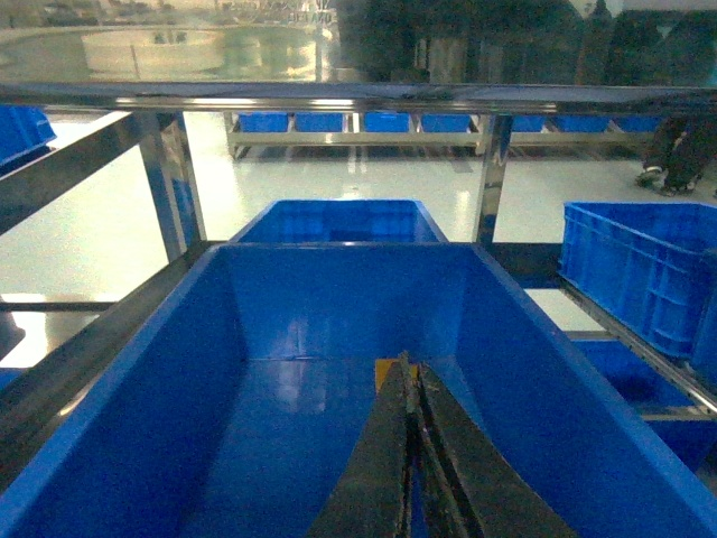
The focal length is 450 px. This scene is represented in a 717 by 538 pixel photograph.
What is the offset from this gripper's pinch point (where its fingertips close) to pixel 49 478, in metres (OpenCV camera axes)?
(-0.173, 0.081, 0.133)

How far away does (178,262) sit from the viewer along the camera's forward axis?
90.9cm

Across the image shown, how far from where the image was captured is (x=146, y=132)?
884 mm

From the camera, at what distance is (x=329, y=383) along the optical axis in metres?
0.59

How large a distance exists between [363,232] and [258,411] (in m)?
0.56

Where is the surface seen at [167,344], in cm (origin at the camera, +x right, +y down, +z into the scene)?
(-17.4, 5.8, 39.3)

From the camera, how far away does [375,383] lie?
59.1 cm

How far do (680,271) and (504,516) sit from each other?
72.5 cm

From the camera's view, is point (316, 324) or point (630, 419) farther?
point (316, 324)

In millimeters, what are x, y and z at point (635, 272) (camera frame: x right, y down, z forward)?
(448, -9, 754)

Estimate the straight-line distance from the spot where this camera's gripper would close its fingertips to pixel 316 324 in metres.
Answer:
0.54

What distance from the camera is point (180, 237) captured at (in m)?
0.99

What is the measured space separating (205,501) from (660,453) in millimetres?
375

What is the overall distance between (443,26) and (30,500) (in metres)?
0.28

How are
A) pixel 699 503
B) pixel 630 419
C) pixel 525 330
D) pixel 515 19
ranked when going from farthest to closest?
pixel 525 330 > pixel 630 419 > pixel 699 503 > pixel 515 19

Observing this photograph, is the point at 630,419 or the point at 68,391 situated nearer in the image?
the point at 630,419

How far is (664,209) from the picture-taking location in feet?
3.37

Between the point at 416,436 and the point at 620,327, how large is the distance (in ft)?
2.77

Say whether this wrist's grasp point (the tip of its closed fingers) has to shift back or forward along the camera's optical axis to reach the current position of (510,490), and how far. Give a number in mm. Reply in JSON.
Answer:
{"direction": "back", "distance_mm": 35}

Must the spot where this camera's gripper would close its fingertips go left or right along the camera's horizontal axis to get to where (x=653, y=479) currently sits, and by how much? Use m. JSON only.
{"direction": "right", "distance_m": 0.146}

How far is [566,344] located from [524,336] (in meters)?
0.06

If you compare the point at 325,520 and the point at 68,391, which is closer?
the point at 325,520

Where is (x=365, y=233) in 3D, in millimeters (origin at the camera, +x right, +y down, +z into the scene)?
(-5, -101, 1026)

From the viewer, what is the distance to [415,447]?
0.11m

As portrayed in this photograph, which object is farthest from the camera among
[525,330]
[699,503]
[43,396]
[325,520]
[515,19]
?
[43,396]

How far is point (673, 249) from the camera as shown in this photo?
2.137 feet

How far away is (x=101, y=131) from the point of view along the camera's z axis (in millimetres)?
752
